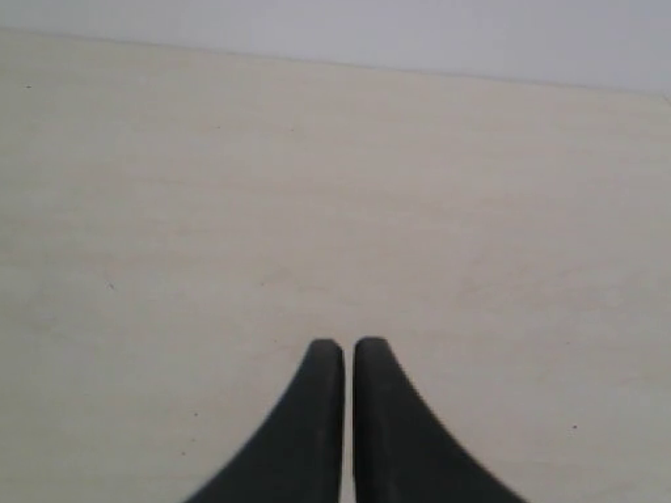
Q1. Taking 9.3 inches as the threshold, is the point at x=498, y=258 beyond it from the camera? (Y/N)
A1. Y

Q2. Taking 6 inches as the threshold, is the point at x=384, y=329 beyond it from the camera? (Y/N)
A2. Y

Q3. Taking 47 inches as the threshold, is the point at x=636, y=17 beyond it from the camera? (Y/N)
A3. N

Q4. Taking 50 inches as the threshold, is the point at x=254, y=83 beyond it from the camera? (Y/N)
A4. N

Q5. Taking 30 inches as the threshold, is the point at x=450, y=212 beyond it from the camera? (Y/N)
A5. N

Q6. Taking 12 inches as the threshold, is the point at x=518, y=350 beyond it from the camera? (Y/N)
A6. Y

